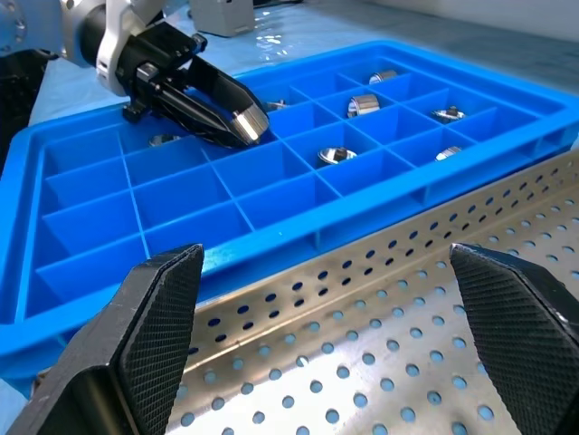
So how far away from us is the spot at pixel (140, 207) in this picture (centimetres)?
22.7 cm.
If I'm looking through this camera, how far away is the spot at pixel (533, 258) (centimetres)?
20.5 cm.
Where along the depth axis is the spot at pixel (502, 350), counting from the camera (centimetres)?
7.8 cm.
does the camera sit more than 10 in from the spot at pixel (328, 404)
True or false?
False.
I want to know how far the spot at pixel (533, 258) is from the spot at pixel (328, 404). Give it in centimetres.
14.8 cm.
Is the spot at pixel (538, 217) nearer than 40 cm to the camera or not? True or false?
True.
